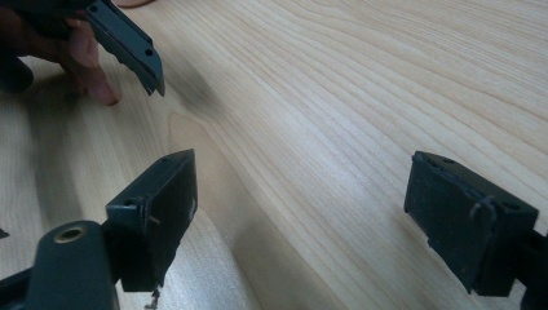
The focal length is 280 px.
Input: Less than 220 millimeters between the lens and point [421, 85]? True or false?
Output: true
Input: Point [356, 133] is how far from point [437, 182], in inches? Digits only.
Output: 2.3
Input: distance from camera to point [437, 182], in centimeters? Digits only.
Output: 7.7
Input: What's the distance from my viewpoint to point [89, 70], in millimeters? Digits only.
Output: 167
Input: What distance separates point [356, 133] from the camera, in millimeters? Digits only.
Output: 133
